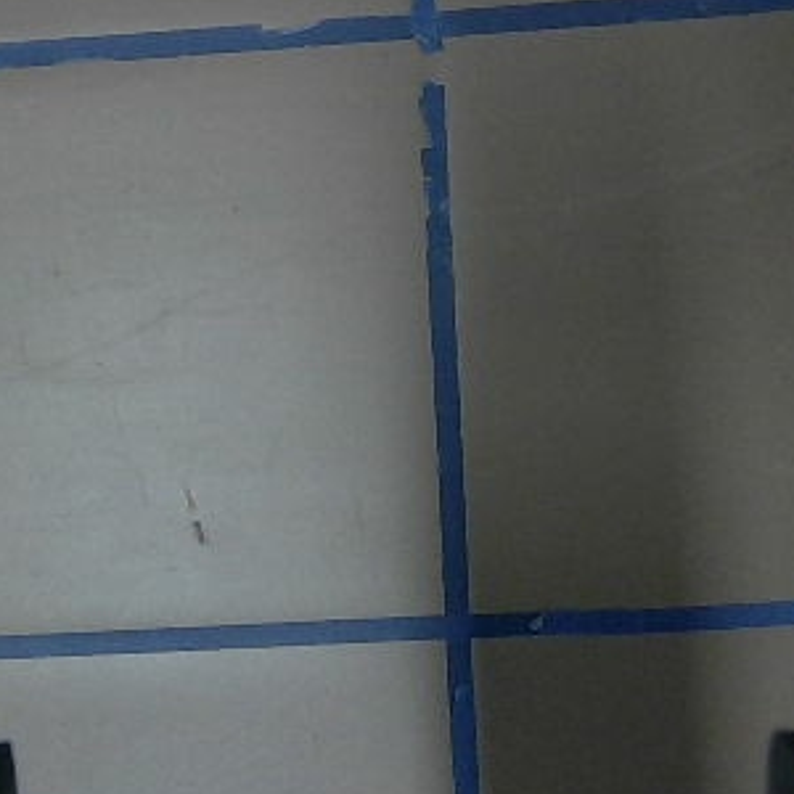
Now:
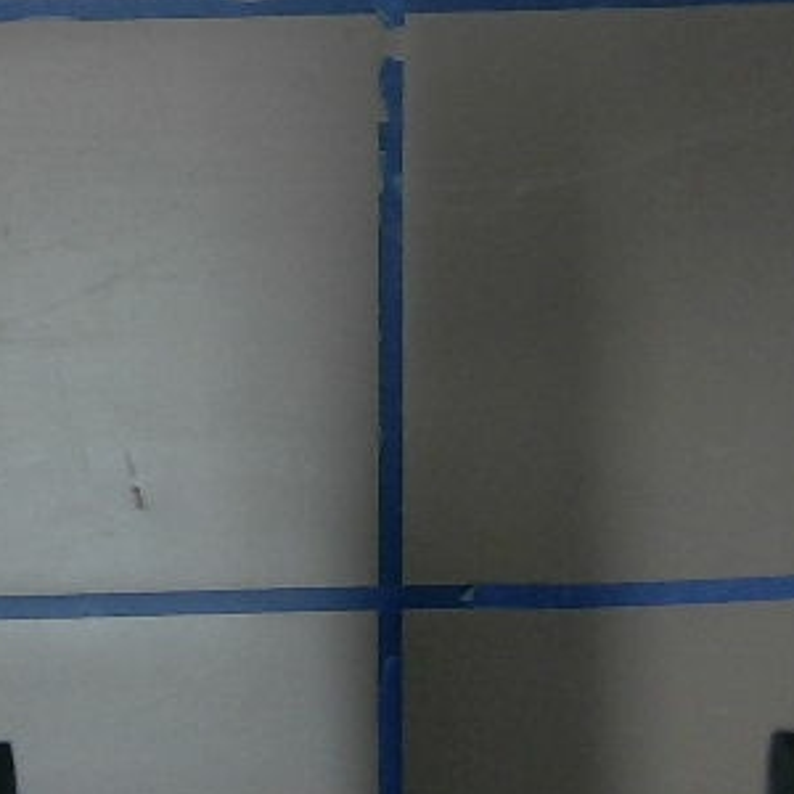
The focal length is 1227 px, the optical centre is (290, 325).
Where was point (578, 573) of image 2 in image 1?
[649, 597]
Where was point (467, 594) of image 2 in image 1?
[535, 621]
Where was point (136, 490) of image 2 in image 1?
[197, 525]
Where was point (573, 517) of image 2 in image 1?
[641, 540]
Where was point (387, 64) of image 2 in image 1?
[428, 89]
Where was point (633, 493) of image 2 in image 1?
[704, 514]
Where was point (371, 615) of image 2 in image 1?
[440, 645]
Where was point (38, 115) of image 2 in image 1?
[83, 156]
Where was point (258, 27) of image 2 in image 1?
[297, 57]
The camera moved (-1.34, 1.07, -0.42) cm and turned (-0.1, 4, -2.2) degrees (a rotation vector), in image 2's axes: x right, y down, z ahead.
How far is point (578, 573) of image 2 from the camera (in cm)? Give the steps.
Same point in image 1: (649, 597)
Lens distortion: small
With the camera's turn undone = (649, 597) rotated by (0.1, -4, 2.2) degrees = (547, 602)
Shift in x = 547 − 578 = -31 px
Pixels from centre = 547 − 290 = 257 px
Depth = (focal length × move right − pixels from centre × move ahead) ÷ shift = (1227 × (-1.34) − 257 × (-0.42)) ÷ (-31) = (-1644.18 − (-107.94)) ÷ (-31) = -1536.24 ÷ (-31) = 49.6 cm
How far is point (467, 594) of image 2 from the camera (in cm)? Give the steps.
Same point in image 1: (535, 621)
Lens distortion: small
With the camera's turn undone = (535, 621) rotated by (0.1, -4, 2.2) degrees = (436, 623)
Shift in x = 436 − 467 = -31 px
Pixels from centre = 436 − 290 = 146 px
Depth = (focal length × move right − pixels from centre × move ahead) ÷ shift = (1227 × (-1.34) − 146 × (-0.42)) ÷ (-31) = (-1644.18 − (-61.32)) ÷ (-31) = -1582.86 ÷ (-31) = 51.1 cm
